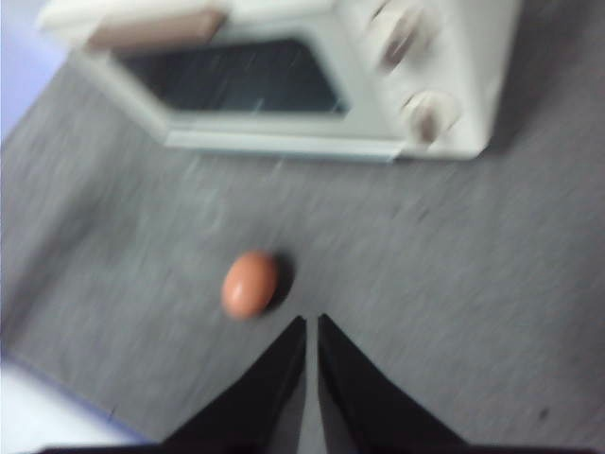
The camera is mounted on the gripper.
Measuring sideways from the beige handle, which edge of the frame, left or right, could a ruler reach in the shortest distance?
left

Going from the bottom of the image toward the top, which do you get to later: the beige handle or the egg seen at x=250, y=279?
the beige handle

For 'the gripper does not have the egg seen at x=250, y=279 on its ___ side' to be inaccurate in the camera view, which word goes in the blank, right or left?
left

Would the egg seen at x=250, y=279 have a smaller row number than the beige handle in an image array where row 0 is the top?
no

Sliding the camera sideways to get the beige handle out of the shot quickest, which way should it move, right or left?
right

